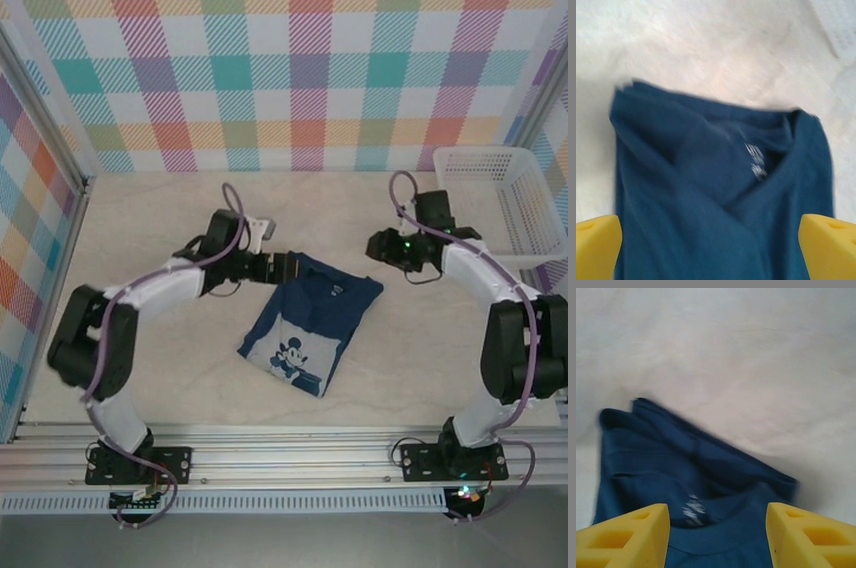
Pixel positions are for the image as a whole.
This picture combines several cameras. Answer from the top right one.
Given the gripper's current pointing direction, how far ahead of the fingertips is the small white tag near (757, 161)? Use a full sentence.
Projected onto the approach axis, the distance from the fingertips to the small white tag near (757, 161) comes to 12.8cm.
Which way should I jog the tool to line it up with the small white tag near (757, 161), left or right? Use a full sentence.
To grasp the small white tag near (757, 161), the jaws have to slide right.
